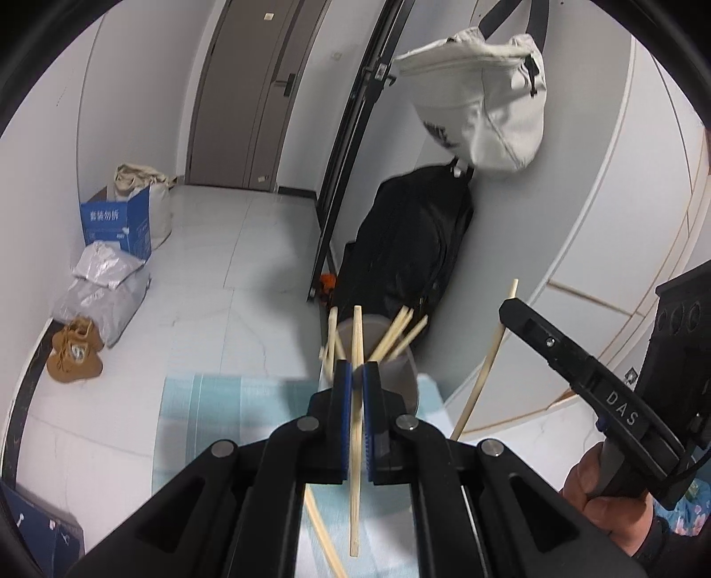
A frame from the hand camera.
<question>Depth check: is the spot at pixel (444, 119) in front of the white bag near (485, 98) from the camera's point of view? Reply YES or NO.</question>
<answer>NO.</answer>
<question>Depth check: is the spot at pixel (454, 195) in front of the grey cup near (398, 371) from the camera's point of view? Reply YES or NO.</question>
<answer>NO.</answer>
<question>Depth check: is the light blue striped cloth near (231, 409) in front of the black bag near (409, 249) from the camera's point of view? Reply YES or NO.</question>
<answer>YES.</answer>
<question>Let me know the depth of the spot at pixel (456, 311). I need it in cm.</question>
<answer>Approx. 51.1 cm.</answer>
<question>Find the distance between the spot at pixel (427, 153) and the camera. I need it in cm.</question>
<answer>Approx. 64.1 cm.</answer>
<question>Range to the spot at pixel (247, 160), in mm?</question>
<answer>Approx. 1983 mm.</answer>
